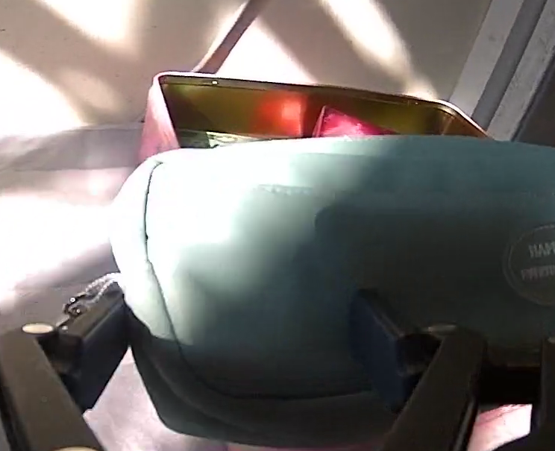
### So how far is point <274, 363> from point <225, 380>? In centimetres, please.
1.3

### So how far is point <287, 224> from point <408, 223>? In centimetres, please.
3.6

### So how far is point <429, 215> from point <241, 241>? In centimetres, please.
5.6

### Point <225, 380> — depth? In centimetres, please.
13.6

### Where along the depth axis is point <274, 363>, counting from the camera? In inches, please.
5.4

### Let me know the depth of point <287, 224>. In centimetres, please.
14.5

